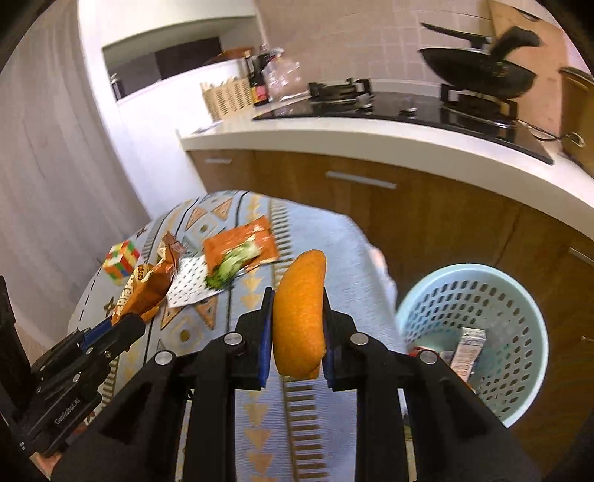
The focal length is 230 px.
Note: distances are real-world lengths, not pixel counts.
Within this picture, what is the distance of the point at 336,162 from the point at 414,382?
413 mm

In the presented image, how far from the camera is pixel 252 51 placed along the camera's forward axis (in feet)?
2.584

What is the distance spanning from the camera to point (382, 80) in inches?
27.00

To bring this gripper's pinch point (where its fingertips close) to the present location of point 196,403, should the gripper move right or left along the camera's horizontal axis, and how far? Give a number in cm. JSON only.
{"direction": "left", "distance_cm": 2.8}

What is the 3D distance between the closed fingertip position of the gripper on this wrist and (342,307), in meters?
0.136

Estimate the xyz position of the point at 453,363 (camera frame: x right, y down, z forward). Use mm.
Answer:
(306, 240, 322)

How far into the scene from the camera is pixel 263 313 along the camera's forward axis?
0.094 m

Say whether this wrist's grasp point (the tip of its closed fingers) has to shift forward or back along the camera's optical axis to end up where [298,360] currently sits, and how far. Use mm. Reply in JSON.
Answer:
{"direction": "back", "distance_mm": 52}

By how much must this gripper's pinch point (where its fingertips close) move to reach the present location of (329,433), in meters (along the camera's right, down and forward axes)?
(0.029, 0.139, 0.024)

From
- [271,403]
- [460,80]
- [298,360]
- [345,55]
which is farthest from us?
[345,55]

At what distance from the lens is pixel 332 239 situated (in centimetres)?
31.7

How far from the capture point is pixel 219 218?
1.327 ft

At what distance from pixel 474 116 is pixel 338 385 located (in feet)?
1.843

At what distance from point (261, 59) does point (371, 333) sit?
42.21 inches

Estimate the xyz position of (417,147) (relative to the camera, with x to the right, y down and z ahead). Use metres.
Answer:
(0.179, -0.141, 0.287)

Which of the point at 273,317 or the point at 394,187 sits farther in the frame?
the point at 394,187

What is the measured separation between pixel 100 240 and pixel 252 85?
103.2 cm

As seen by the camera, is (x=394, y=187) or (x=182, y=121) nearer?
(x=394, y=187)

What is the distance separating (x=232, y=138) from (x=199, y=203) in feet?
0.677

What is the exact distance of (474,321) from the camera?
330 millimetres

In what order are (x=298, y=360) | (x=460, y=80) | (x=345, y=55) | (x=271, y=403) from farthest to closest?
(x=345, y=55), (x=460, y=80), (x=271, y=403), (x=298, y=360)

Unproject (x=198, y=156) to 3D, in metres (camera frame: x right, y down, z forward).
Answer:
(-0.362, -0.314, 0.749)

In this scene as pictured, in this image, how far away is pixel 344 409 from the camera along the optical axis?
16.9cm

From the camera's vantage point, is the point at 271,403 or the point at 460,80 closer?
the point at 271,403

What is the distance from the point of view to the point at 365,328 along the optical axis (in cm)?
22.5

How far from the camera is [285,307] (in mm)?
92

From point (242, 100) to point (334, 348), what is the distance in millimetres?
969
